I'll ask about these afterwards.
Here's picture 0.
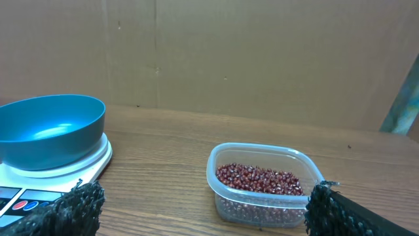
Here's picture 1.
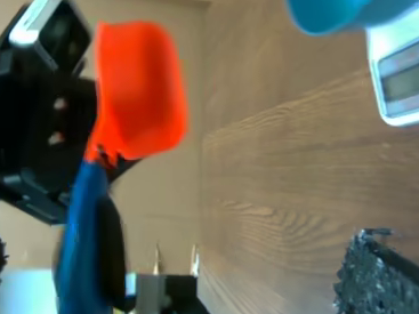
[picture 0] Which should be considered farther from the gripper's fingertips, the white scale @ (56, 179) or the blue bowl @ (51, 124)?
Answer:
blue bowl
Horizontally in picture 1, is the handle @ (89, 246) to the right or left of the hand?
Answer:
left
